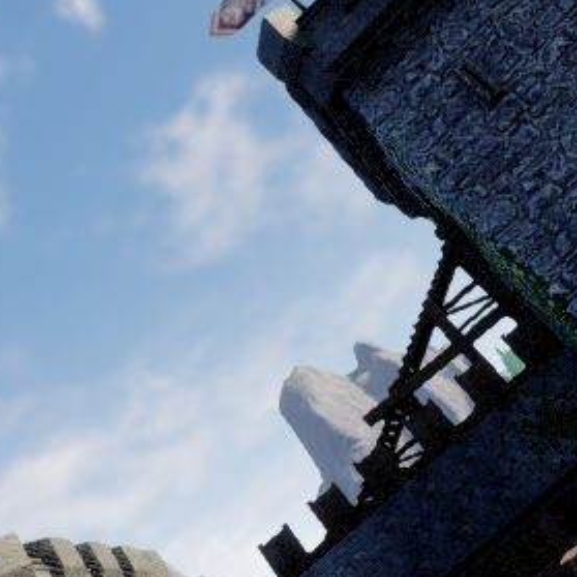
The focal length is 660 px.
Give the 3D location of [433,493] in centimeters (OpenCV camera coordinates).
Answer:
(414, 581, 1783)

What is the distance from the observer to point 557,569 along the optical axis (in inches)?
527

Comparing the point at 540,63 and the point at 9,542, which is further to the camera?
the point at 9,542

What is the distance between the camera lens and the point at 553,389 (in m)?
17.5

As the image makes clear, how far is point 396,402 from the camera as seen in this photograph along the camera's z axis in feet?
66.2

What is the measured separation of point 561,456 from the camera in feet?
55.3

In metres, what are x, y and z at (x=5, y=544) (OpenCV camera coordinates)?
(-8.45, 7.87, 20.50)

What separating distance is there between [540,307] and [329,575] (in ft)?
31.7

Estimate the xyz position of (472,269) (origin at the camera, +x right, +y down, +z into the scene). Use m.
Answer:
(6.10, -0.55, 21.22)

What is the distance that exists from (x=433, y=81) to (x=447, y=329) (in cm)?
739

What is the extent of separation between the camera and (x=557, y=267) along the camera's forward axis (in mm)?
16366

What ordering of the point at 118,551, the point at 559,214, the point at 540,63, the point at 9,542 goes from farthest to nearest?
the point at 118,551 → the point at 9,542 → the point at 540,63 → the point at 559,214

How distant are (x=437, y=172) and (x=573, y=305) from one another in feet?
17.5

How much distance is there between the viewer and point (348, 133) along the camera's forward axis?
75.1 feet

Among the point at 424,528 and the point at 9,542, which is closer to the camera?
the point at 424,528

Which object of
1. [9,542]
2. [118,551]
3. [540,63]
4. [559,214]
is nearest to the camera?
[559,214]

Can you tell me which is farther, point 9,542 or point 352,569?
point 9,542

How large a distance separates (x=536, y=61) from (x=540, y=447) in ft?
34.6

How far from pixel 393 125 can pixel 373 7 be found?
3.61 meters

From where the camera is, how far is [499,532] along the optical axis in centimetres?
1682

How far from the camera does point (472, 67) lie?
61.2ft

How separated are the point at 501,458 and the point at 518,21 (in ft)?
39.7

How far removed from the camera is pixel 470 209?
58.6 feet
